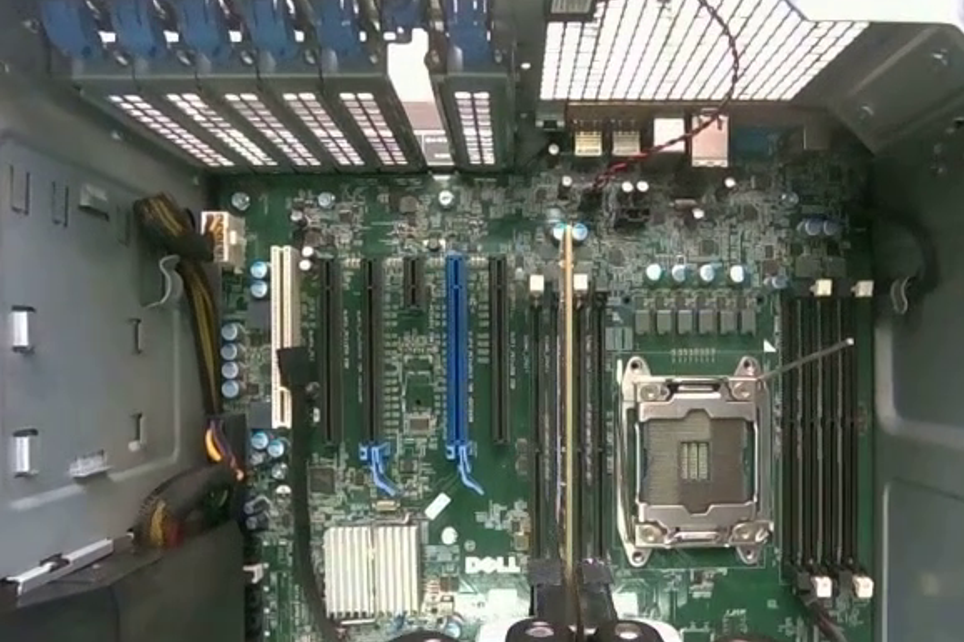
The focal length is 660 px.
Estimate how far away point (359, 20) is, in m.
0.21
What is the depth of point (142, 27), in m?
0.20
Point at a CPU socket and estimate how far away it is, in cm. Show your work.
Position in the image: (691, 434)
Endpoints: (691, 378), (694, 546)
Apparent span = sqrt((694 - 691)^2 + (546 - 378)^2) = 168 px
Actual span ≈ 8.2 cm
Depth = focal length * actual span / apparent span = 660 * 8.2 / 168 = 32.2 cm
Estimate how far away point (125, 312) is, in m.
0.25
